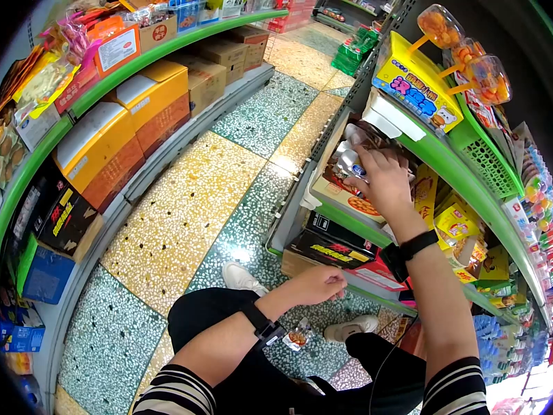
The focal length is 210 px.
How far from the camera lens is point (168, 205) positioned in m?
0.826

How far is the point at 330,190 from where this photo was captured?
0.434 metres

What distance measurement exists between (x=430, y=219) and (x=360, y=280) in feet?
1.357

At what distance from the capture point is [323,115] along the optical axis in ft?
4.019

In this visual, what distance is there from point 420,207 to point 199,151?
36.77 inches

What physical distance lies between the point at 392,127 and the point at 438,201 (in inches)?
10.57

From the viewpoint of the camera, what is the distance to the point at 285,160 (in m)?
1.042

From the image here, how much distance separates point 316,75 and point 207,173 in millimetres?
1175

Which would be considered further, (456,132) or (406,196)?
(406,196)

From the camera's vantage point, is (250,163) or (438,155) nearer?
(438,155)

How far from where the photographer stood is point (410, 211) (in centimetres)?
29.2

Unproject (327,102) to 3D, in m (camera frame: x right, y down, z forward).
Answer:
(0.337, -0.714, 1.297)

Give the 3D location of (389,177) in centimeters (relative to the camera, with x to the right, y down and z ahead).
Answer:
(18.2, -4.9, 30.8)

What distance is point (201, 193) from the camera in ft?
2.897

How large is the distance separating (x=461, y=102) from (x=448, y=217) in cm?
26.2

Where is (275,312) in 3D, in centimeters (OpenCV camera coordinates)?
(-0.4, 16.5, 30.7)

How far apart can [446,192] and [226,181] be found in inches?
32.68

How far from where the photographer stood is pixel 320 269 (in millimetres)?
351

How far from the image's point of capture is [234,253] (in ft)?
2.712

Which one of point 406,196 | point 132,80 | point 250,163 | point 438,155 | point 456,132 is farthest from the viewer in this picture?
point 250,163

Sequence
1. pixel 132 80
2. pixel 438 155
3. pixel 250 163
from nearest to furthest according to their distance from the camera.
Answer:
pixel 438 155
pixel 132 80
pixel 250 163

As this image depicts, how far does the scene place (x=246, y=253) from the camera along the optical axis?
83.4cm
